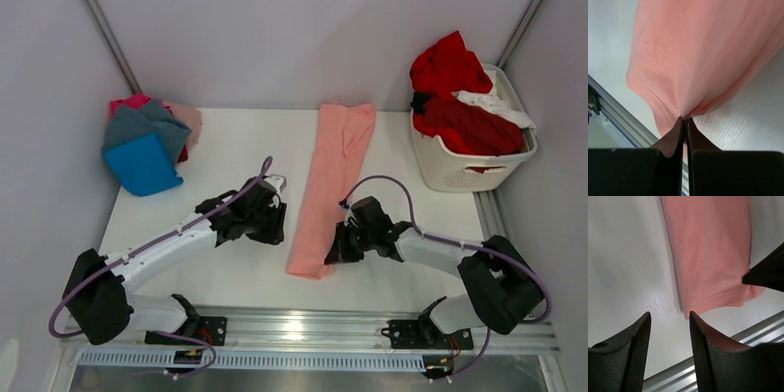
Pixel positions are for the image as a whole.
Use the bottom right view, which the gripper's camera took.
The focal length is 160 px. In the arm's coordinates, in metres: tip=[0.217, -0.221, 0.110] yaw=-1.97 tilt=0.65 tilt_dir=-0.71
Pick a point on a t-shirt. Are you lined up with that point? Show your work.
T-shirt: pixel (711, 257)
Spot straight below the gripper: (653, 289)
Error right in the picture ≈ 0.085 m
Error up in the picture ≈ 0.047 m
Picture right, in the arm's axes = (cos(yaw), sin(yaw)) = (cos(-1.97), sin(-1.97)) = (-0.389, -0.921)
Picture up, in the arm's axes = (-sin(yaw), cos(yaw)) = (0.921, -0.389)
Move = error right × picture right + error up × picture up = 0.085 × (-0.389, -0.921) + 0.047 × (0.921, -0.389) = (0.010, -0.097) m
Target = tip + move = (0.217, -0.221) + (0.010, -0.097) = (0.227, -0.318) m
Length of the move = √(0.010² + (-0.097)²) = 0.098 m
Lined up (within 0.02 m)? 0.098 ≥ 0.02, so no
